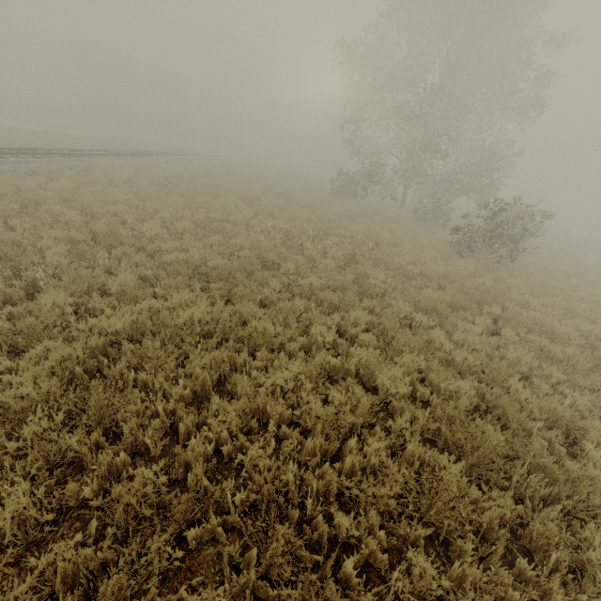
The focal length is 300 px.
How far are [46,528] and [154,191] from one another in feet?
51.1

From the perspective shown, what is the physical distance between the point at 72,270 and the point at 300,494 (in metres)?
6.55

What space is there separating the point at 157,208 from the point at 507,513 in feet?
44.2

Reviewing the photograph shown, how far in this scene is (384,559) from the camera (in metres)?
2.88

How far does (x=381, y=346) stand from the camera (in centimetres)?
603

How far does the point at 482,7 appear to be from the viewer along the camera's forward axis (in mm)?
17266

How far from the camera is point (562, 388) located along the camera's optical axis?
585cm

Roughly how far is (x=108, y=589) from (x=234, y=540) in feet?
3.93

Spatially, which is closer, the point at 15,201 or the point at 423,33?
the point at 15,201

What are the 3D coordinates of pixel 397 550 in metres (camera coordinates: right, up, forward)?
(1.03, -2.65, 3.18)

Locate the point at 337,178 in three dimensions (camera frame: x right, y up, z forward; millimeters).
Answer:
(3422, 11217, 27719)

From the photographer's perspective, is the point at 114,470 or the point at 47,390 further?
the point at 47,390

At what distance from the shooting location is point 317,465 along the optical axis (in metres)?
3.77

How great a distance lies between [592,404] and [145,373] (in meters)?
8.06

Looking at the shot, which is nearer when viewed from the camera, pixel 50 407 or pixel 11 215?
pixel 50 407

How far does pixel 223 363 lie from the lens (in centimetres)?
500

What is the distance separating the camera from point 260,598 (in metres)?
2.66

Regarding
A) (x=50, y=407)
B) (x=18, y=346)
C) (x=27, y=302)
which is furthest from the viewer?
(x=27, y=302)

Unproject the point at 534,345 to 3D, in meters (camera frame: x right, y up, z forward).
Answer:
(5.76, -1.10, 7.39)

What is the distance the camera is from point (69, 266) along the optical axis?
275 inches

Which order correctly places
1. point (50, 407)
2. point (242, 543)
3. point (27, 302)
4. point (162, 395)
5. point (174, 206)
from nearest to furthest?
1. point (242, 543)
2. point (50, 407)
3. point (162, 395)
4. point (27, 302)
5. point (174, 206)

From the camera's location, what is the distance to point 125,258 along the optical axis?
25.6 feet

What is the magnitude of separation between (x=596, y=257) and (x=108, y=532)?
31359 mm
